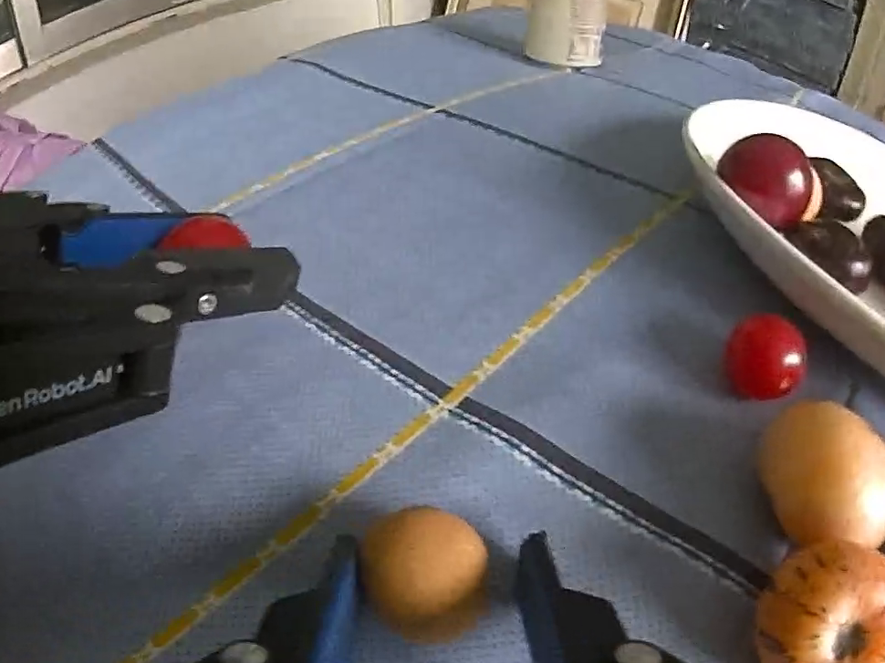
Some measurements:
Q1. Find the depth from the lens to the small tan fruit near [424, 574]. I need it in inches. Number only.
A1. 4.0

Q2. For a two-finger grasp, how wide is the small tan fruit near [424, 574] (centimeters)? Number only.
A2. 2.5

